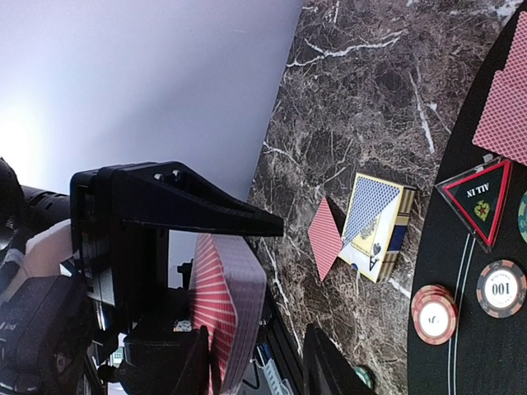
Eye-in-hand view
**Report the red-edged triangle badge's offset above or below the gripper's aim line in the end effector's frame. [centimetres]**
2.2cm up

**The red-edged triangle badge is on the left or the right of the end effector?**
right

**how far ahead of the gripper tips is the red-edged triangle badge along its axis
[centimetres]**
8.3cm

